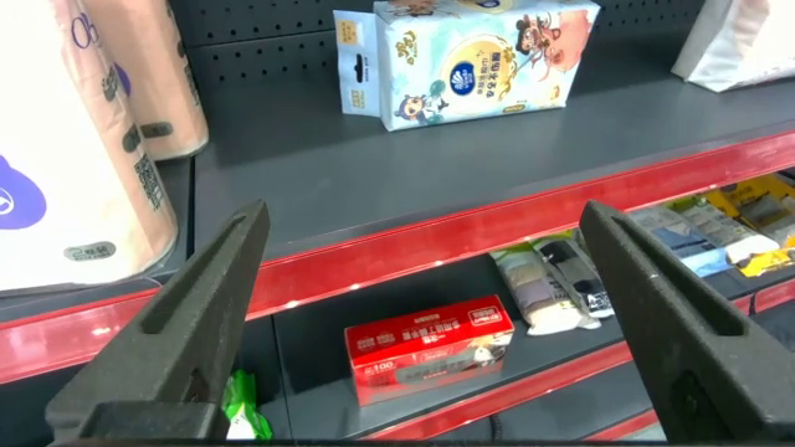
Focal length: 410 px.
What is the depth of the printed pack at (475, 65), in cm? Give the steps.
True size ≈ 24.3 cm
Edge pixels: (339, 65), (578, 65)
Size in the image = 578 - 339 = 239 px
Distance = focal length · true size / size in the image = 410 · 24.3 / 239 = 41.7 cm
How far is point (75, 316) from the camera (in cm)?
28.3
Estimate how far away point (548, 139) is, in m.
0.403
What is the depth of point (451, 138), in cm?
40.7
